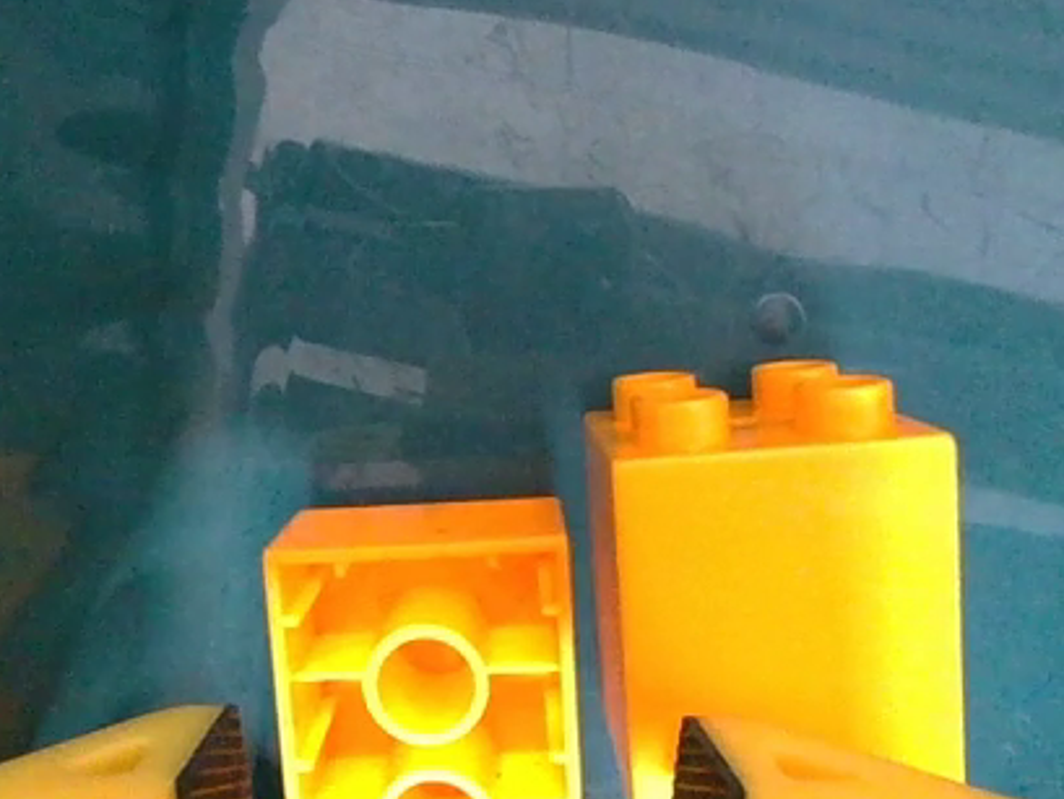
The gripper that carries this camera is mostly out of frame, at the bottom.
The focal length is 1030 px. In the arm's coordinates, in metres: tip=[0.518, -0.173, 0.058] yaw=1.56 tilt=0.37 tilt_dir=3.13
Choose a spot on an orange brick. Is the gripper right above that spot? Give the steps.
Orange brick: pixel (420, 641)
Going straight down, the gripper lands at: (462, 715)
Offset right in the picture ≈ -0.005 m
Offset up in the picture ≈ 0.006 m
Picture right, in the arm's axes = (cos(yaw), sin(yaw)) = (cos(1.56), sin(1.56)) = (0.011, 1.000)
Picture up, in the arm's axes = (-sin(yaw), cos(yaw)) = (-1.000, 0.011)
Move = offset right × picture right + offset up × picture up = -0.005 × (0.011, 1.000) + 0.006 × (-1.000, 0.011) = (-0.006, -0.005) m
New position = tip + move = (0.518, -0.173) + (-0.006, -0.005) = (0.512, -0.178) m
Distance to move = √((-0.006)² + (-0.005)²) = 0.008 m
Lined up (within 0.02 m)? 0.008 < 0.02, so yes
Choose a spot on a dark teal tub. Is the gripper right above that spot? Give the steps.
Dark teal tub: pixel (732, 71)
Going straight down, the gripper lands at: (462, 715)
Offset right in the picture ≈ 0.031 m
Offset up in the picture ≈ 0.070 m
Picture right, in the arm's axes = (cos(yaw), sin(yaw)) = (cos(1.56), sin(1.56)) = (0.011, 1.000)
Picture up, in the arm's axes = (-sin(yaw), cos(yaw)) = (-1.000, 0.011)
Move = offset right × picture right + offset up × picture up = 0.031 × (0.011, 1.000) + 0.070 × (-1.000, 0.011) = (-0.070, 0.032) m
New position = tip + move = (0.518, -0.173) + (-0.070, 0.032) = (0.448, -0.141) m
Distance to move = √((-0.070)² + 0.032²) = 0.077 m
Lined up (within 0.02 m)? 0.077 ≥ 0.02, so no
